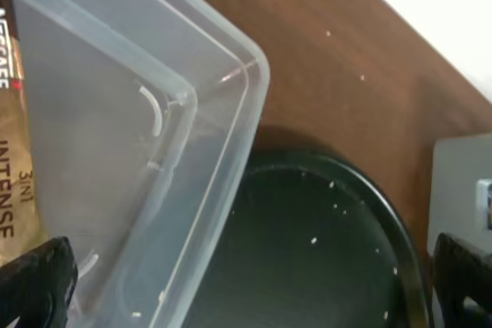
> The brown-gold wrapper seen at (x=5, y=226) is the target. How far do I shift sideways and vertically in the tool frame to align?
It's 0.134 m to the left and 0.062 m down.
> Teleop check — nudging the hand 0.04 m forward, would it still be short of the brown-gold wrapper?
Yes
